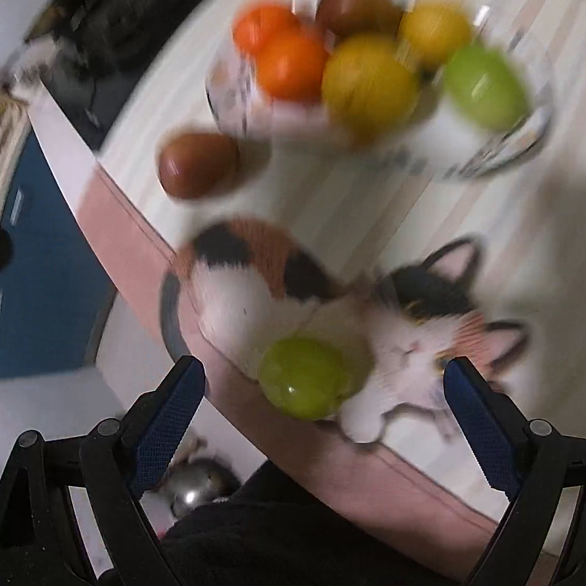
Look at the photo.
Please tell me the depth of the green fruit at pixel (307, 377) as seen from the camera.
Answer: The green fruit at pixel (307, 377) sits about 18.1 centimetres away.
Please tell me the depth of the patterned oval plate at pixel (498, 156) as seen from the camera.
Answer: The patterned oval plate at pixel (498, 156) sits about 16.7 centimetres away.
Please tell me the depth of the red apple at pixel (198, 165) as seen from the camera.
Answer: The red apple at pixel (198, 165) sits about 20.9 centimetres away.
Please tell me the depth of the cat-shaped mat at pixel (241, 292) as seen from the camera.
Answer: The cat-shaped mat at pixel (241, 292) sits about 24.8 centimetres away.
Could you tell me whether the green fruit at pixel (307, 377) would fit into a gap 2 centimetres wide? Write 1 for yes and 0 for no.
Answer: 0
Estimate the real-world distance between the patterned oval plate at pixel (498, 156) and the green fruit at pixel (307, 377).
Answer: The distance is about 17.5 centimetres.
